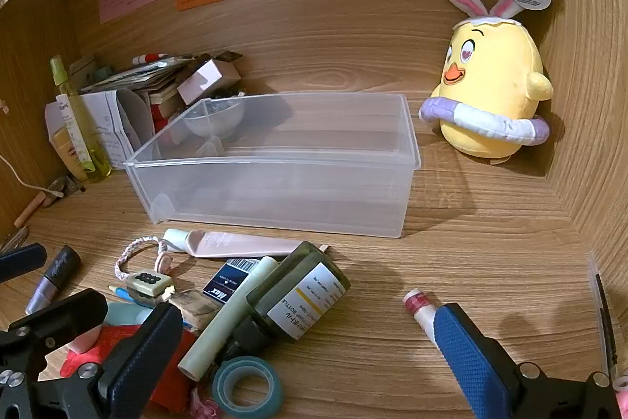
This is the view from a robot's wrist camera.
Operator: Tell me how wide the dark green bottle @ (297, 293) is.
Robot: 39 mm.
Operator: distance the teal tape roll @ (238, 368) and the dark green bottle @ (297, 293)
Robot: 58 mm.
